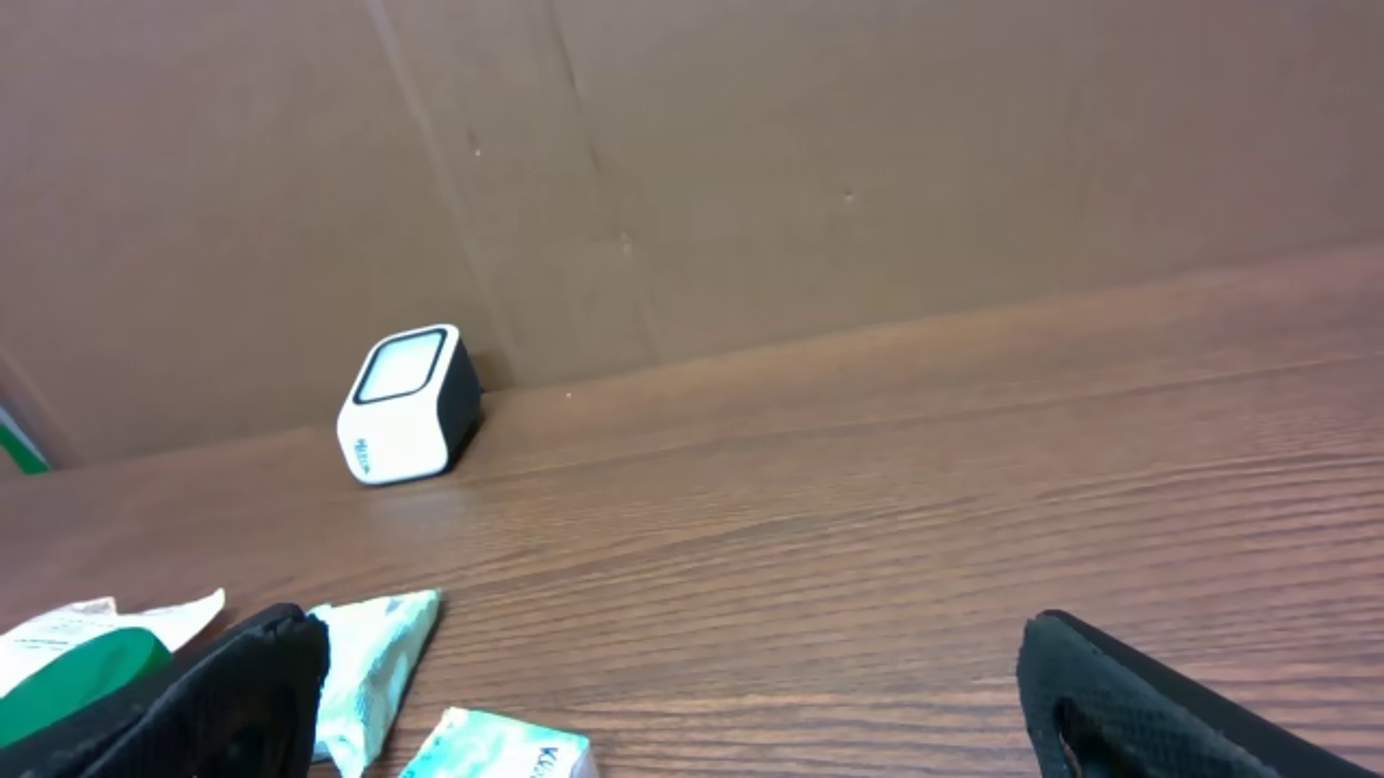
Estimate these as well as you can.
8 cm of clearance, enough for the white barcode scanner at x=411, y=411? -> no
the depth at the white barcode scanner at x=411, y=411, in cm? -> From where the picture was taken, the white barcode scanner at x=411, y=411 is about 54.8 cm away.
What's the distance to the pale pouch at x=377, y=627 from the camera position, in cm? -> The pale pouch at x=377, y=627 appears at a camera distance of 37.6 cm.
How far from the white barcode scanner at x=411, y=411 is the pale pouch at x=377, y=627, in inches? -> The pale pouch at x=377, y=627 and the white barcode scanner at x=411, y=411 sit about 8.3 in from each other.
